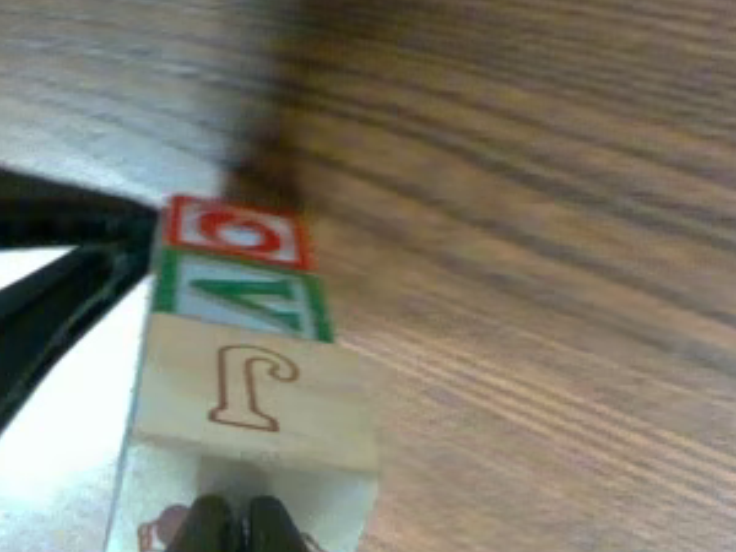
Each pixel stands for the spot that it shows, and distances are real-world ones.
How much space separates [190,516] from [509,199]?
0.095 meters

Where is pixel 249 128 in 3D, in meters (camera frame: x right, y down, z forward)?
(-0.027, -0.033, 0.176)

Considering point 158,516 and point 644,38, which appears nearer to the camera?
point 158,516

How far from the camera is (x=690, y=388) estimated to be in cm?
15.5

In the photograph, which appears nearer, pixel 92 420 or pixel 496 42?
pixel 496 42

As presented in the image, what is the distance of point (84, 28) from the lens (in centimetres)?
18.7

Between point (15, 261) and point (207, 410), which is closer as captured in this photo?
point (207, 410)

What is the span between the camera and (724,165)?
143 mm

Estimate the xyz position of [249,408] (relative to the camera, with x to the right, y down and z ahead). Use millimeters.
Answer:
(-16, 17, 102)

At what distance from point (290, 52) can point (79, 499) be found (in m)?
0.148

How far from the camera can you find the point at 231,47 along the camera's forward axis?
173 mm

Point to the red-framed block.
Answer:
[236,231]

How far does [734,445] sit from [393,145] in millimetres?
82

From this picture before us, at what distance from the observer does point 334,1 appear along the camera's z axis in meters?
0.161

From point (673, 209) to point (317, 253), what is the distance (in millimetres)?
70

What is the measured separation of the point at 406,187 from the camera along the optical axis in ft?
0.542

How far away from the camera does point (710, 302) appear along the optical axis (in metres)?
0.150

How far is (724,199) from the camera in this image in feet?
0.474
